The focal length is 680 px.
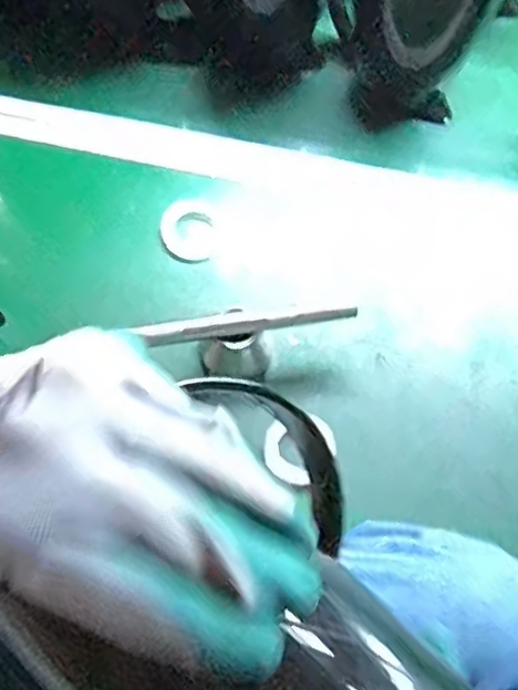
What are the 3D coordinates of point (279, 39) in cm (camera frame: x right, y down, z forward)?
(2.1, -31.2, 70.1)

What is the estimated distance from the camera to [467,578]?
416mm

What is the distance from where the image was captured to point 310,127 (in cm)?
75.1

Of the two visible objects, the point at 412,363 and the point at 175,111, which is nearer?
the point at 412,363

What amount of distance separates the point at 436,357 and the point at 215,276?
0.708 ft

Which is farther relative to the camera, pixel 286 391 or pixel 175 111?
pixel 175 111

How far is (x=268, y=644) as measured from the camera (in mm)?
194

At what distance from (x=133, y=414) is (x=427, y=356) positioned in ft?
1.475

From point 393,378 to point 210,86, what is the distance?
375 mm

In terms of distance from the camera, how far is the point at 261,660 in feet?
0.636

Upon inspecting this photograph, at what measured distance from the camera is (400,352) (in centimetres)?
61.0

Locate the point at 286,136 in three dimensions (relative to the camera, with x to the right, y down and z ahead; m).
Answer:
(0.030, -0.233, 0.766)

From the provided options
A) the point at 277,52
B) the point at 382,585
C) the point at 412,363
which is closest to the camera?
the point at 382,585

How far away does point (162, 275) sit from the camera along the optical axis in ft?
2.071

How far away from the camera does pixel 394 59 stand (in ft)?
2.179

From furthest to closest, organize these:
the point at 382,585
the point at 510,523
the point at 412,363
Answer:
the point at 412,363
the point at 510,523
the point at 382,585

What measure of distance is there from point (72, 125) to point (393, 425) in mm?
428

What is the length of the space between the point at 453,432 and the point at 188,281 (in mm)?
272

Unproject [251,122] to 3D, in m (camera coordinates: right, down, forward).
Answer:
(-0.008, -0.245, 0.755)

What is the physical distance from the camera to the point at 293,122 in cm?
75.2

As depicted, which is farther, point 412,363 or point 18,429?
point 412,363

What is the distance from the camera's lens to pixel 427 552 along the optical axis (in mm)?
437

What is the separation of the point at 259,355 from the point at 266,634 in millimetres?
405
